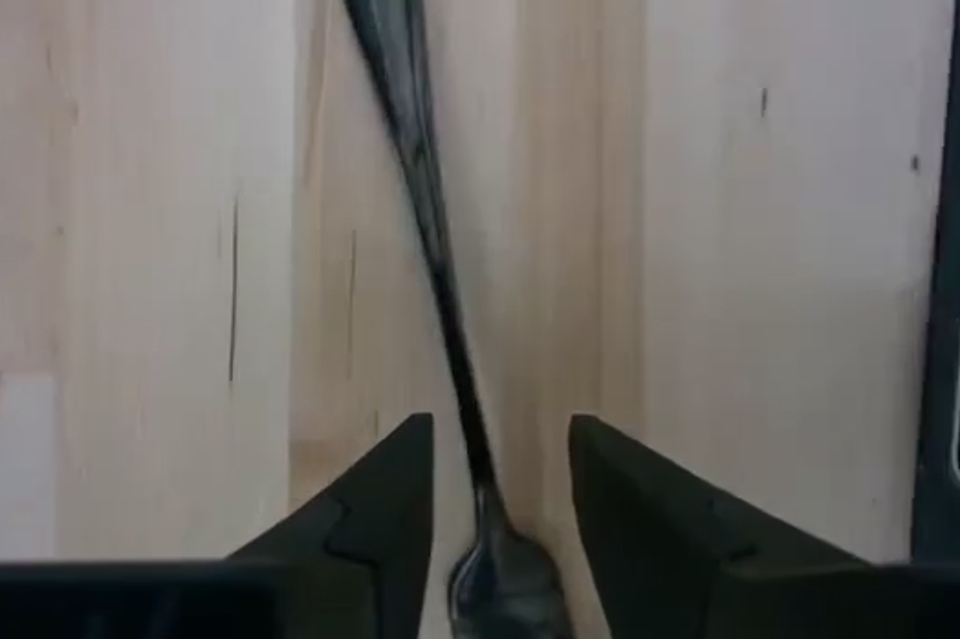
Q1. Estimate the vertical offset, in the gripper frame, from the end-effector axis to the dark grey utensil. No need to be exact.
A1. 4cm down

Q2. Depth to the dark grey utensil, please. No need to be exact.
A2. ~13cm

